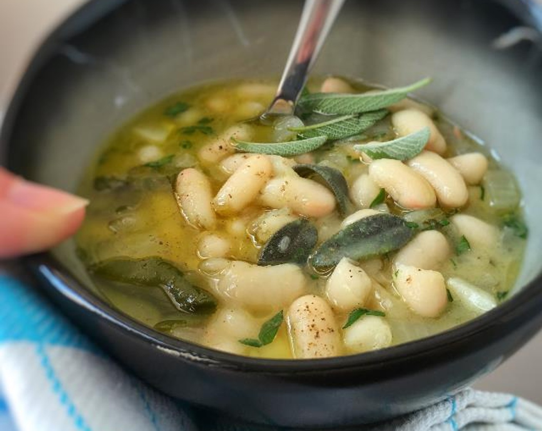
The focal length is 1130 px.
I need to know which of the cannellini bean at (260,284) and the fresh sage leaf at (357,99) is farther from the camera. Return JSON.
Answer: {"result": "fresh sage leaf"}
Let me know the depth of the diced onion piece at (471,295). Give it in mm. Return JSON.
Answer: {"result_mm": 276}
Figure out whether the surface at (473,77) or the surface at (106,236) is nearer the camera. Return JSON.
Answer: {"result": "surface at (106,236)"}
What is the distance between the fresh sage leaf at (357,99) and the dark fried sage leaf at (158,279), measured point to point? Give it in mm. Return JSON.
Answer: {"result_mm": 83}
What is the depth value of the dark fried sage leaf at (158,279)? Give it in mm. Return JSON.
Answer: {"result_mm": 278}
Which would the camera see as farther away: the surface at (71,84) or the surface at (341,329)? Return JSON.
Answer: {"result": "surface at (71,84)"}
